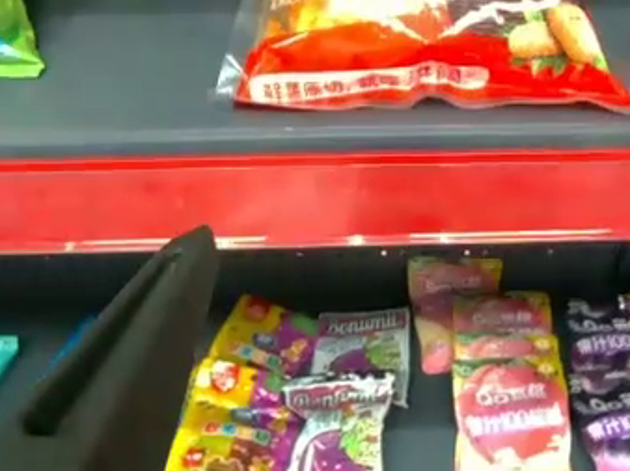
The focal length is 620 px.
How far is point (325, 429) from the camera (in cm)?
59.0
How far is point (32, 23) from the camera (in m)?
0.344
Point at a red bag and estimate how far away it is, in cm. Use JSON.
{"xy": [429, 17], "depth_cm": 25.8}
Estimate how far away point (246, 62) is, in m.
0.277
